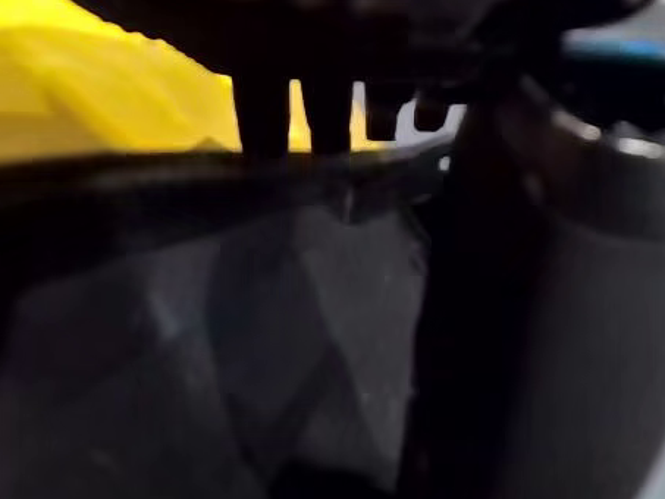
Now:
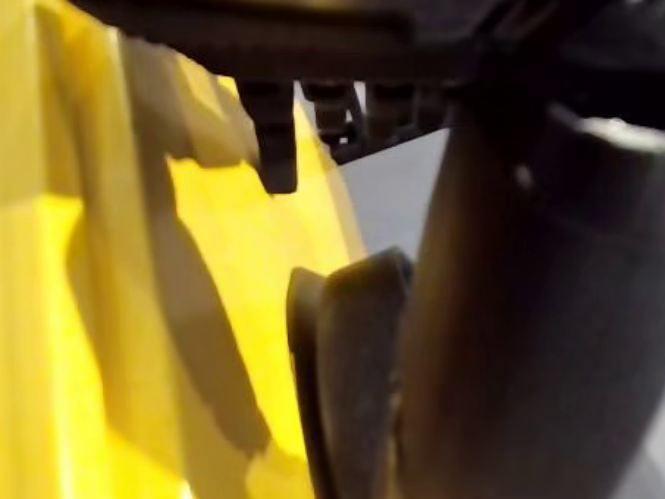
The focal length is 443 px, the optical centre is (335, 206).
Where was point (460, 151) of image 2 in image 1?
on the gripper
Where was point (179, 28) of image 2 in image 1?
on the gripper
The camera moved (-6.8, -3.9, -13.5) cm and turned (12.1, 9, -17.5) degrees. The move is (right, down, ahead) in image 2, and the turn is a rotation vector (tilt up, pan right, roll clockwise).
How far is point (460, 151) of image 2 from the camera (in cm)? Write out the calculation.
In image 1: it moves with the camera, so can't triangulate
Depth by eye ≈ 5.4 cm
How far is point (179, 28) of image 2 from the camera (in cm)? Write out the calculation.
In image 1: it moves with the camera, so can't triangulate
Depth by eye ≈ 5.1 cm
